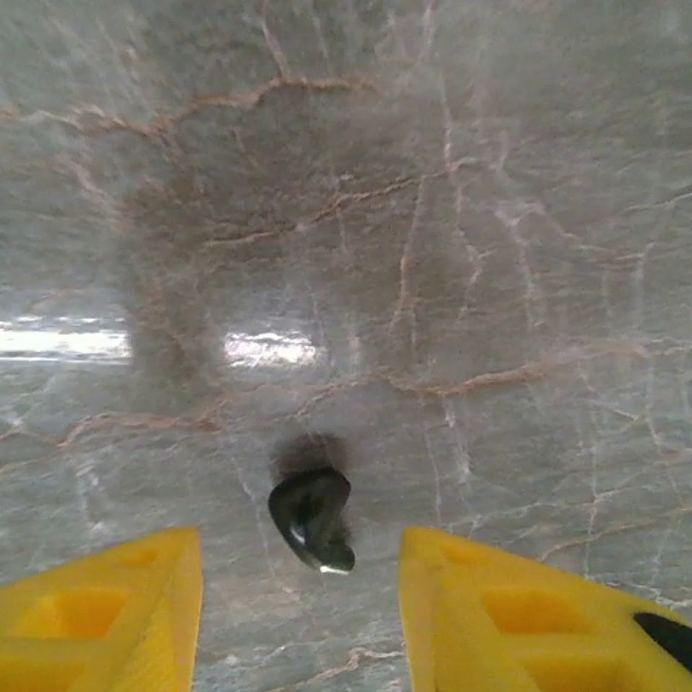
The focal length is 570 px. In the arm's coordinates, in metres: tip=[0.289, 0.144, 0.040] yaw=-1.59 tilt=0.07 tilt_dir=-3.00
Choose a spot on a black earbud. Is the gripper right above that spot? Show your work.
Black earbud: pixel (312, 521)
Going straight down, the gripper lands at: (300, 468)
Offset right in the picture ≈ 0.002 m
Offset up in the picture ≈ -0.007 m
Picture right, in the arm's axes = (cos(yaw), sin(yaw)) = (cos(-1.59), sin(-1.59)) = (-0.019, -1.000)
Picture up, in the arm's axes = (-sin(yaw), cos(yaw)) = (1.000, -0.019)
Move = offset right × picture right + offset up × picture up = 0.002 × (-0.019, -1.000) + (-0.007) × (1.000, -0.019) = (-0.007, -0.002) m
Target = tip + move = (0.289, 0.144) + (-0.007, -0.002) = (0.282, 0.142) m
Length of the move = √((-0.007)² + (-0.002)²) = 0.007 m
Lined up (within 0.02 m)? 0.007 < 0.02, so yes
